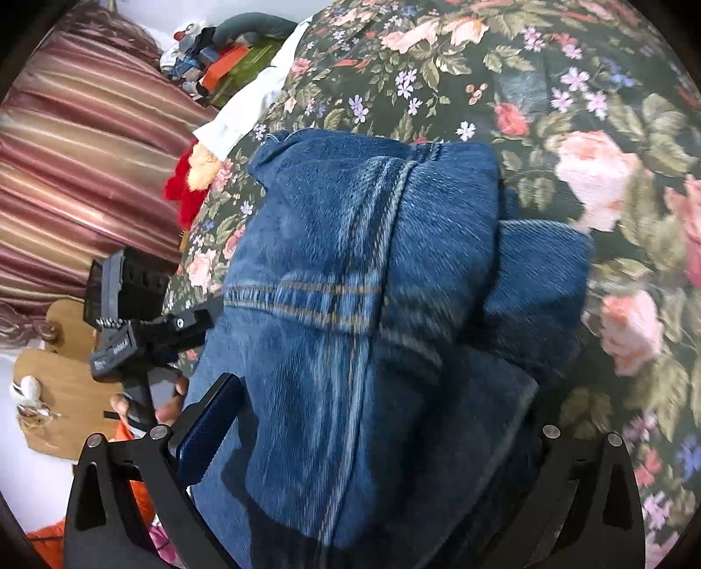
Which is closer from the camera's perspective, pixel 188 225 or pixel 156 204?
pixel 188 225

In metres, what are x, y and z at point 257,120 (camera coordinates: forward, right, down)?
(0.429, -0.190, -0.349)

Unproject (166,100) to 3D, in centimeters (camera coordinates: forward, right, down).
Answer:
(102.8, -116.4, -122.1)

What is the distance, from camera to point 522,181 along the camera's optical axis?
0.094 metres

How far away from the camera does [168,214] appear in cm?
134.5

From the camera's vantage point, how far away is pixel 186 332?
154 mm

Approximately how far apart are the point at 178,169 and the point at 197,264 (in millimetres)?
386

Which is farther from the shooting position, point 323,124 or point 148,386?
point 323,124

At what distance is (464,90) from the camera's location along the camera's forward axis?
0.355ft

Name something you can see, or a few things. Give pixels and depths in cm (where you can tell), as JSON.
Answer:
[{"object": "jeans", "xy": [372, 271]}, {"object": "red plush toy", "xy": [192, 184], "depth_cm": 47.8}, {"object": "striped curtain", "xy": [79, 153]}, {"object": "white cloth", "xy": [249, 105], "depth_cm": 43.9}]

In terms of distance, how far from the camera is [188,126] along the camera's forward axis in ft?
4.002

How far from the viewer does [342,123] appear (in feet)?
0.683

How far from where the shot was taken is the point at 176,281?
351mm

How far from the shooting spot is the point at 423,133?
0.138 m

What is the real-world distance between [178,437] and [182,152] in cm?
191.2

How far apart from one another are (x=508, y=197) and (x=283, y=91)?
46.0 centimetres

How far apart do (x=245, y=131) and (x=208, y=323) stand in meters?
0.460

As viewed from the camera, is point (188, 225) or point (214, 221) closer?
point (214, 221)
